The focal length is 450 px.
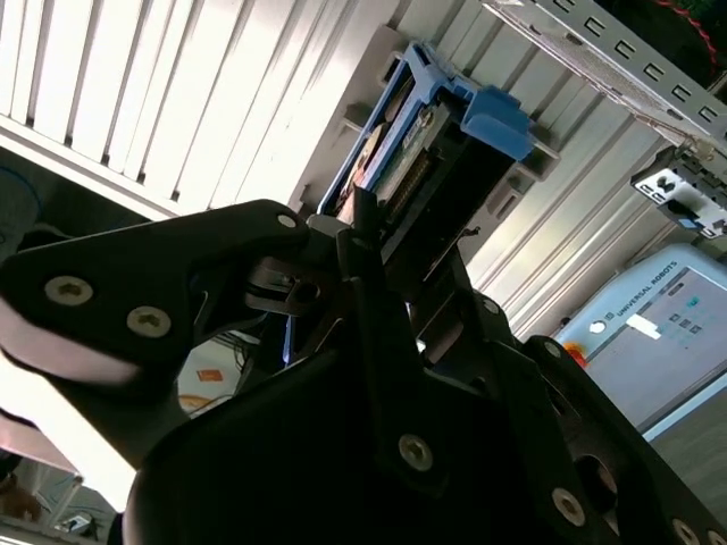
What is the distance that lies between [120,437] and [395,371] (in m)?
0.04

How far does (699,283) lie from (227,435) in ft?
1.85

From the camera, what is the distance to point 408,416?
71 mm

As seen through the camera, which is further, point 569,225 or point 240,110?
point 569,225

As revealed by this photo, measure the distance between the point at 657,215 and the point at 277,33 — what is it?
0.42 m

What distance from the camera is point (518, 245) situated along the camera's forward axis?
1.639 feet

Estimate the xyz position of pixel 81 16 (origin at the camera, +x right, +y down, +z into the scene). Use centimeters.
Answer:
(-25.5, -23.0, 40.4)

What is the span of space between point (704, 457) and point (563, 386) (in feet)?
8.48

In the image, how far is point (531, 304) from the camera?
54.0 centimetres

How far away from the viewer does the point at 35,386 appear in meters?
0.07

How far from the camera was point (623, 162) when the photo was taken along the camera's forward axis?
445 millimetres

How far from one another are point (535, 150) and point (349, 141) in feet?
0.58

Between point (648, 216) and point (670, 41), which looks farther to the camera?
point (648, 216)

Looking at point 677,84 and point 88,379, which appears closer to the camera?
point 88,379

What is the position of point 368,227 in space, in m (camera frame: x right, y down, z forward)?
(0.002, -0.012, 0.125)

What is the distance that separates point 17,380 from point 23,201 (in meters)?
1.72

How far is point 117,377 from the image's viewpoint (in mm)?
66

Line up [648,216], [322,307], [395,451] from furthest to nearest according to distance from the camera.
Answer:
[648,216] > [322,307] > [395,451]

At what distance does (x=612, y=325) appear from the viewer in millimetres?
503

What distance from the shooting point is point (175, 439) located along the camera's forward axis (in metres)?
0.06

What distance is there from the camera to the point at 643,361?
54.0 centimetres

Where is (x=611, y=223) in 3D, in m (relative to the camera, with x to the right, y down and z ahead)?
(0.268, -0.050, 0.480)

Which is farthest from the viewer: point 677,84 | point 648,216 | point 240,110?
point 648,216
